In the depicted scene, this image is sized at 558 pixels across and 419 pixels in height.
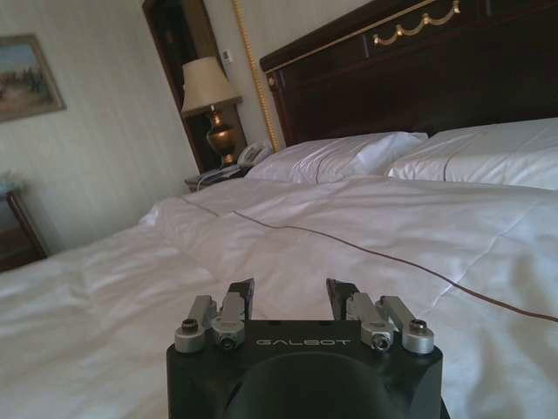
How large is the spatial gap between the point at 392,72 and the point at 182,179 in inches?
106.33

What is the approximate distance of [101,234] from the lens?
10.671 ft

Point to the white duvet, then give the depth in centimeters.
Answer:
(366, 219), 67.1 centimeters

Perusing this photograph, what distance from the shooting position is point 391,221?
639 millimetres

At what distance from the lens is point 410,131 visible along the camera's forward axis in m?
1.413

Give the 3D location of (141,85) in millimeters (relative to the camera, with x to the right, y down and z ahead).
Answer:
(-1301, -1234, 3319)

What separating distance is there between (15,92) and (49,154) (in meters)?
0.530

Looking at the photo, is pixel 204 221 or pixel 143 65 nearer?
pixel 204 221

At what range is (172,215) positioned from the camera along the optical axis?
50.46 inches

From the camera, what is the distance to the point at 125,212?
11.018 feet

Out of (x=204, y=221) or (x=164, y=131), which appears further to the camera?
(x=164, y=131)

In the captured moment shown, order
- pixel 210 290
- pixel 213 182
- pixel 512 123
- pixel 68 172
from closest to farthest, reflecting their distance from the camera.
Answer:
pixel 210 290
pixel 512 123
pixel 213 182
pixel 68 172

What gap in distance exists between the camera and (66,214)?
3.079 metres

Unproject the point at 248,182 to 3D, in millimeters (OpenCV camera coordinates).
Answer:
(-109, -127, 1447)

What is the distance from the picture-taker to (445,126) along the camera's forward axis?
1287mm

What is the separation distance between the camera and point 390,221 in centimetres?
64.0

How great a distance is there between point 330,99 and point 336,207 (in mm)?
1098

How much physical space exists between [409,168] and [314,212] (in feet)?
1.119
